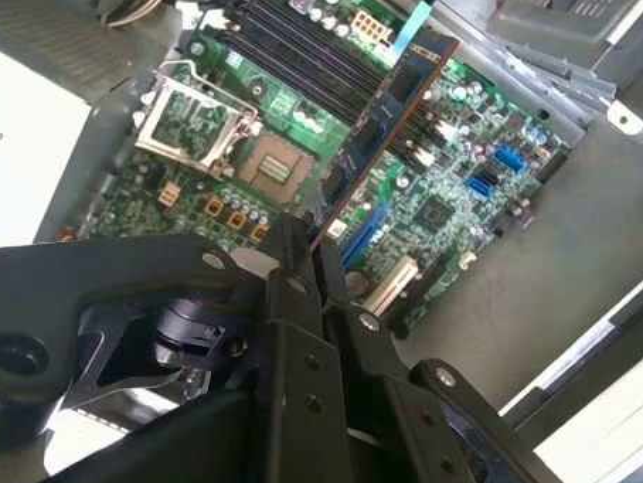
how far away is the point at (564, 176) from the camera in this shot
0.377m.
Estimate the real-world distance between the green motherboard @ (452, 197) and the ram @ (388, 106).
0.258m.
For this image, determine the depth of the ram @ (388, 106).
0.143m.
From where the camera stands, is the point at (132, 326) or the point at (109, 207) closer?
The point at (132, 326).
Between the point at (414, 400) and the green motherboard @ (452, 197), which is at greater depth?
The green motherboard @ (452, 197).
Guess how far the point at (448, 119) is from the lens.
0.366m.
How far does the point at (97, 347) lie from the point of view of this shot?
0.088m.
